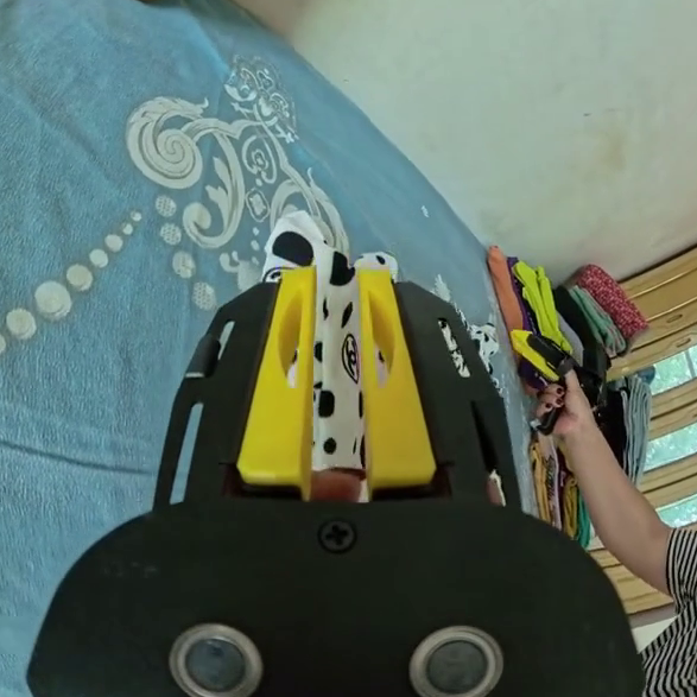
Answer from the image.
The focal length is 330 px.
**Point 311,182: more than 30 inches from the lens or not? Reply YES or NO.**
NO.

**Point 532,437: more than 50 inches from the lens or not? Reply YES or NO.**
NO.

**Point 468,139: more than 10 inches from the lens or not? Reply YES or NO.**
YES.

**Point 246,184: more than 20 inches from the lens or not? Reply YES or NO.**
NO.

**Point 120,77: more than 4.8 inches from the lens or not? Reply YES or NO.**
YES.

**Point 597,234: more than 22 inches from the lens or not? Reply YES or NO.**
YES.

